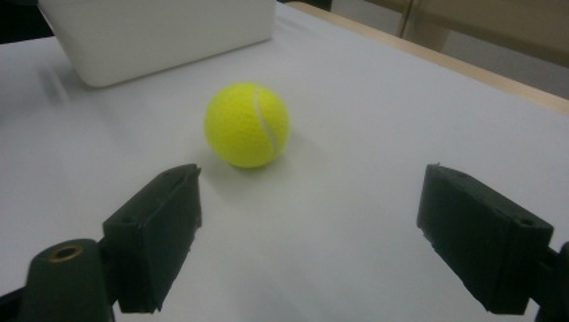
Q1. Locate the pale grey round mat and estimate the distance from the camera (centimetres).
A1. This image doesn't seem to have a pale grey round mat in it.

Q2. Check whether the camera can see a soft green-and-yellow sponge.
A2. Nope.

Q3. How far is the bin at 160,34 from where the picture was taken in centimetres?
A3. About 32.9 cm.

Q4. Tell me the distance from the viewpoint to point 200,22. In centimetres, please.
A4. About 35.1 cm.

